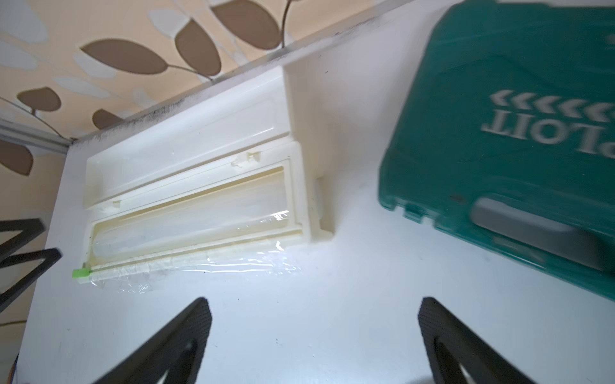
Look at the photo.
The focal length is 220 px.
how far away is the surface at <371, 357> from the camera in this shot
20.8 cm

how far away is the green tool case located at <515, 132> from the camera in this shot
15.9 cm

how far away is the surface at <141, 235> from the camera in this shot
28.2 cm

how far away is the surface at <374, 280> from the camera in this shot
22.1 cm

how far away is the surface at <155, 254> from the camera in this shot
24.2 cm

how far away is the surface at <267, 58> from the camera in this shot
36.1 cm

